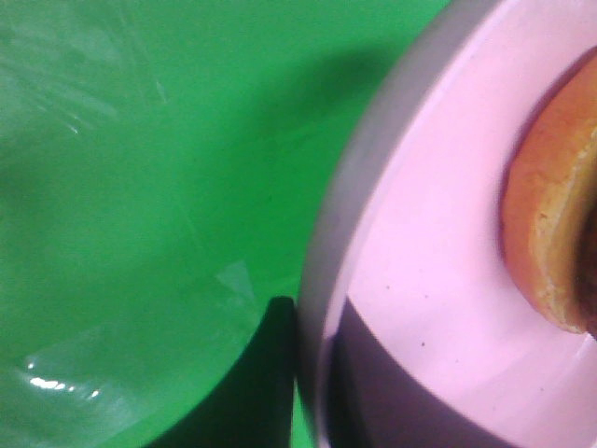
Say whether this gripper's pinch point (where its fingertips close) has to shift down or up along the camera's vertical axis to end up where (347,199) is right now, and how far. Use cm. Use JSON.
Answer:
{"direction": "up", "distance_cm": 3.3}

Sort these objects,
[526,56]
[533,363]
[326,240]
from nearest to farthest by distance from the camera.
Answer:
[326,240]
[526,56]
[533,363]

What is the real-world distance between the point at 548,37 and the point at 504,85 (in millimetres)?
15

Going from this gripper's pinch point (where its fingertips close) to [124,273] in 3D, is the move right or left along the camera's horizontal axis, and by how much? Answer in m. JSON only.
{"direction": "left", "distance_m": 0.076}

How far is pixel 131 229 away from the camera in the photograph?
20.1cm

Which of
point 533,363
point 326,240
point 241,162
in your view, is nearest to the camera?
point 326,240

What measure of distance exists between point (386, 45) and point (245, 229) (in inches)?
4.71

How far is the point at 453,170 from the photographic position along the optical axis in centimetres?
12.6

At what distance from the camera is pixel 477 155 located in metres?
0.129

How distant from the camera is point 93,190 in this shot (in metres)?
0.190

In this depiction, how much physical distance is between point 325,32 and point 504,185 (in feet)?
0.393

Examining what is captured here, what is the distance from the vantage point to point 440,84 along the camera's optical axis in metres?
0.080

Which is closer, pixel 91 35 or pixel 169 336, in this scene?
pixel 91 35

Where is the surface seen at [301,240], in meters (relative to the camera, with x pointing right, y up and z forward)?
(0.001, -0.018, 0.254)

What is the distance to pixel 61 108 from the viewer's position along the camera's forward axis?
0.175 metres

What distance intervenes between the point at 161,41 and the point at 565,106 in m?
0.144

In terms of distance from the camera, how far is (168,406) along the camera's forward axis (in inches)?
9.12

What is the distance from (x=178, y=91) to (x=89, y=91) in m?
0.034

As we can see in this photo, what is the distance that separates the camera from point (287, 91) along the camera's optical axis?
0.724 feet

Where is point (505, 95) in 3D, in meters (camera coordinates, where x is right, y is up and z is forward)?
(0.054, 0.029, 0.123)

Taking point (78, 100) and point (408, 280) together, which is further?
point (78, 100)

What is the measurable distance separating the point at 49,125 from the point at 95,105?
0.70 inches

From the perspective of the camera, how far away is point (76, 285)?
0.639 feet

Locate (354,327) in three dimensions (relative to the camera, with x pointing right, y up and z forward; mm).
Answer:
(11, -24, 93)

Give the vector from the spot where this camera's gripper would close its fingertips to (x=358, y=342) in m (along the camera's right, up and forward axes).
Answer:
(0.011, 0.005, -0.031)

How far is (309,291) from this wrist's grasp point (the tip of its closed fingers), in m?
0.026
